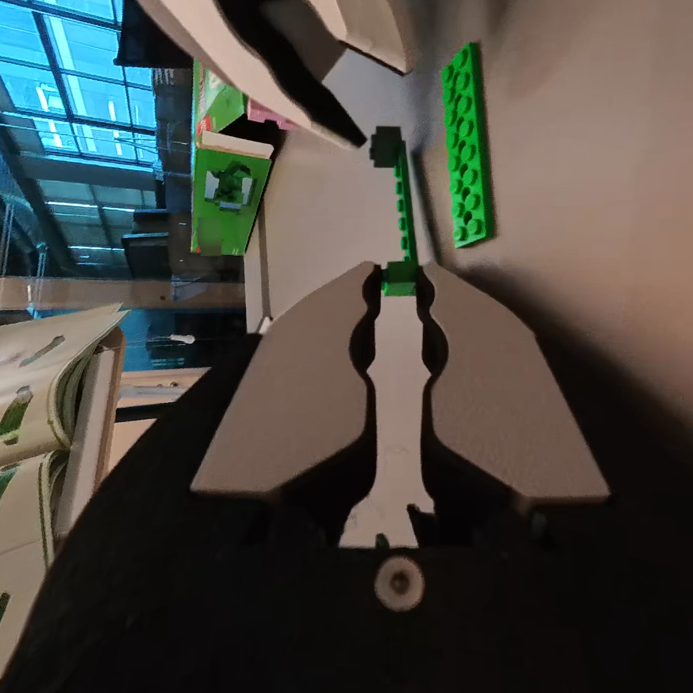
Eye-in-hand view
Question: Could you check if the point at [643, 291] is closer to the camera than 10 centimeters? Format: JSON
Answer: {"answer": true}

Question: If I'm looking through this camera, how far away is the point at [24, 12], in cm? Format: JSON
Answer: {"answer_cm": 375.0}

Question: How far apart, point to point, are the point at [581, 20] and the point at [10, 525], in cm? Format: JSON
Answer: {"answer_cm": 45.1}

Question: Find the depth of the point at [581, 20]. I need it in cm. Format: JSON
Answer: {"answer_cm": 8.3}

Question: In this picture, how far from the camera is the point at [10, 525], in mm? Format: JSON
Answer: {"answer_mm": 356}

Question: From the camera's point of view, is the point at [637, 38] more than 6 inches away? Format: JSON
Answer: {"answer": false}

